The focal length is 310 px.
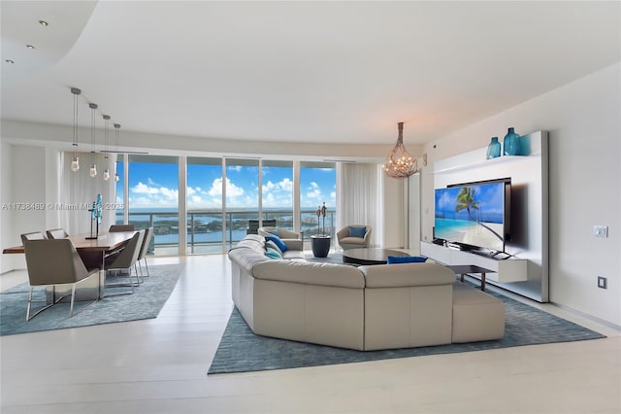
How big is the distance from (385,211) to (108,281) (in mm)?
6141

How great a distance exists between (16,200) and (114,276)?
2370mm

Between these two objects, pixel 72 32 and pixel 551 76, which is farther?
pixel 551 76

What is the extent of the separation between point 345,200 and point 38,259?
20.6 feet

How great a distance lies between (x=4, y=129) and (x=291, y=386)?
6.17 m

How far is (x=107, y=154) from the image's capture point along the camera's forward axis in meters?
6.37

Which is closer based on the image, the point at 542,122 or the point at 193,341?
the point at 193,341

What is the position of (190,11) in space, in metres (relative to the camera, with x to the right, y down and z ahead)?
(-0.85, -1.38, 2.17)

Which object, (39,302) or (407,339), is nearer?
(407,339)

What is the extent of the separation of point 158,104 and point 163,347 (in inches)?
126

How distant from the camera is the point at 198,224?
24.7 ft

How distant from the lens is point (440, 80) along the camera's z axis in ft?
11.1

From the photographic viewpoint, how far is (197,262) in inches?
247

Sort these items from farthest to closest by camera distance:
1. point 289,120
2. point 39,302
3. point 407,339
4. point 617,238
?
point 289,120 → point 39,302 → point 617,238 → point 407,339

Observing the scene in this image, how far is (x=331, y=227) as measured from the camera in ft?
27.8

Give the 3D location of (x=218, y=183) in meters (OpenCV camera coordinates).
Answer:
(-2.27, -0.59, 7.59)

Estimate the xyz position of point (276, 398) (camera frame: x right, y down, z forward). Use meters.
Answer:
(-0.21, 1.18, 1.88)

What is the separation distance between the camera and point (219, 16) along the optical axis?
2.23 meters

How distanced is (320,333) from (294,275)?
536mm

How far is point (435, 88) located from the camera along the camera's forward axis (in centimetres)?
365

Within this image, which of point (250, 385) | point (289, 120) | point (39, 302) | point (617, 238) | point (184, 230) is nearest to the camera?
point (250, 385)

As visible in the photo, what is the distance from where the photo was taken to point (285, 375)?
2.14 metres

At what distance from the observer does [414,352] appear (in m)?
2.47
